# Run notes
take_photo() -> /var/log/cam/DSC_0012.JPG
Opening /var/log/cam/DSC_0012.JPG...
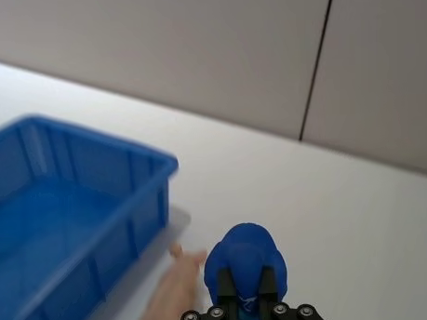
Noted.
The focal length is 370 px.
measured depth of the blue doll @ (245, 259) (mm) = 162
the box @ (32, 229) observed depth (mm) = 348
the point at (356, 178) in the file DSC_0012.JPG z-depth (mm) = 454
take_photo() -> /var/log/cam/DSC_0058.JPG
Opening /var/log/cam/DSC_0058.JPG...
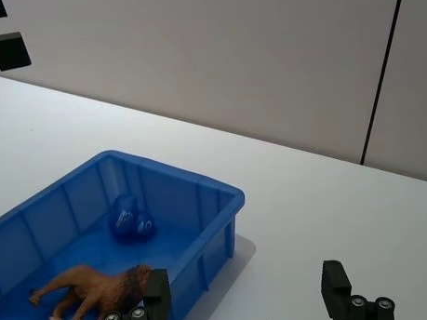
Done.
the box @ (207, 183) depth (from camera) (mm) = 361
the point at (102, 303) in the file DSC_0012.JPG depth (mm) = 288
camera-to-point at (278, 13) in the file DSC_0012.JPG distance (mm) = 457
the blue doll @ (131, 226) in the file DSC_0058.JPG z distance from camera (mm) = 383
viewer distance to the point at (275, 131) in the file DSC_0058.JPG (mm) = 560
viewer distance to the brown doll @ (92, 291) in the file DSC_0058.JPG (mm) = 308
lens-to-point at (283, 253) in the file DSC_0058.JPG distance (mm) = 373
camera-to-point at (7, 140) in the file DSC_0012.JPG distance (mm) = 365
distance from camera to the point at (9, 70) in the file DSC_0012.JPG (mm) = 657
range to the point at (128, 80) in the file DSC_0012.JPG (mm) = 598
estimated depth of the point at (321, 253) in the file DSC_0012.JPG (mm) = 344
